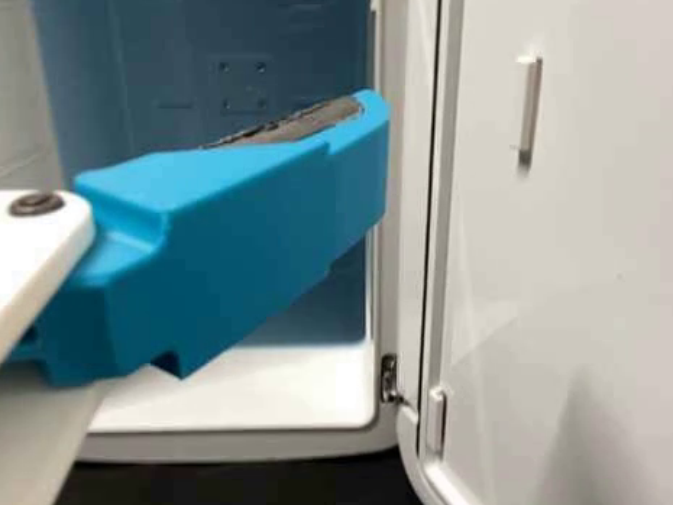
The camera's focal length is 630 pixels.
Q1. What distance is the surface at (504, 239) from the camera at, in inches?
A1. Somewhere near 10.3 in.

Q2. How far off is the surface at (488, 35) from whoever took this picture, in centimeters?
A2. Around 24.9 cm.

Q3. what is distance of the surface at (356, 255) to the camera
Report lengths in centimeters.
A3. 46.5 cm or so.

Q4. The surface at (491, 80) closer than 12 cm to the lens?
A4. Nope.

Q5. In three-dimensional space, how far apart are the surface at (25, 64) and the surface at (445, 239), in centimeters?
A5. About 26.6 cm.

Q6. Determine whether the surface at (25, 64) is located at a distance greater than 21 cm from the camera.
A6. Yep.

